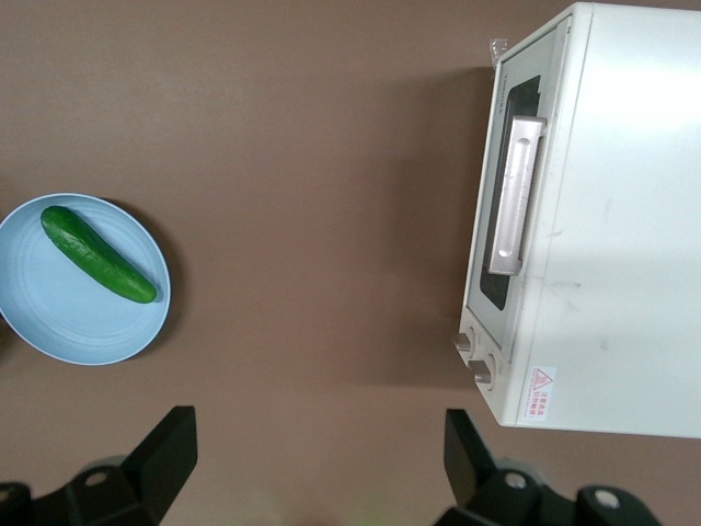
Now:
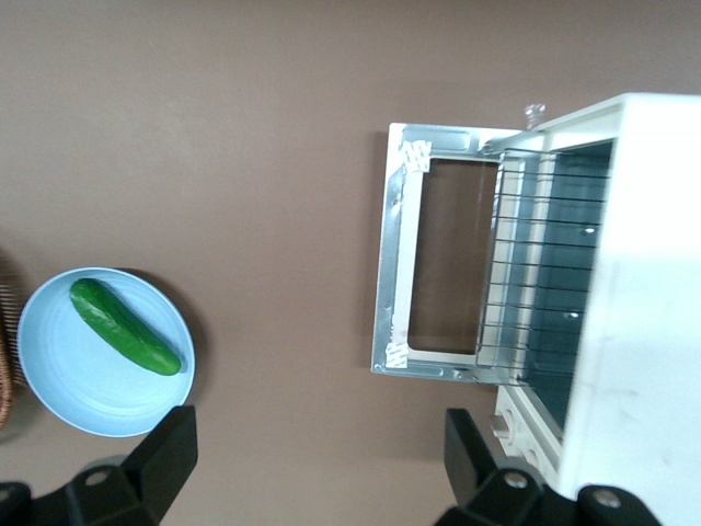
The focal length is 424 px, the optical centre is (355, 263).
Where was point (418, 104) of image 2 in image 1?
[389, 35]
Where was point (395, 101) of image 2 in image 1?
[367, 31]
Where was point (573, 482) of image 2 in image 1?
[523, 369]
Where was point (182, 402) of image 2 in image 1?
[157, 333]
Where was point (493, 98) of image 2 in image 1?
[460, 31]
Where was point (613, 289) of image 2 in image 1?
[561, 188]
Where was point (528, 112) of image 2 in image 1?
[493, 47]
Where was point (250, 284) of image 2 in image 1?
[224, 213]
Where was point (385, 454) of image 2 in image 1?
[355, 379]
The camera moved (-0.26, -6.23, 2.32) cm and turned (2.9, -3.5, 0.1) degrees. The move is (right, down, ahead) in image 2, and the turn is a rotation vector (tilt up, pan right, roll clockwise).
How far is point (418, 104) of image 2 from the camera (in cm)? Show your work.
Same point in image 1: (389, 35)
Lens distortion: small
Corrected for the turn = (389, 35) rotated by (-2.9, 3.5, -0.1) degrees = (414, 60)
Disparity in y = 60 - 104 = -44 px
Pixels from centre = 60 - 263 = -203 px
Depth = (focal length * move down - pixels from centre * move ahead) / disparity = (424 * (-6.23) - (-203) * 2.32) / (-44) = (-2641.52 - (-470.96)) / (-44) = -2170.56 / (-44) = 49.3 cm
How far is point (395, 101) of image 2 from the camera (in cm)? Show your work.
Same point in image 1: (367, 31)
Lens distortion: small
Corrected for the turn = (367, 31) rotated by (-2.9, 3.5, -0.1) degrees = (392, 57)
Disparity in y = 57 - 101 = -44 px
Pixels from centre = 57 - 263 = -206 px
Depth = (focal length * move down - pixels from centre * move ahead) / disparity = (424 * (-6.23) - (-206) * 2.32) / (-44) = (-2641.52 - (-477.92)) / (-44) = -2163.6 / (-44) = 49.2 cm
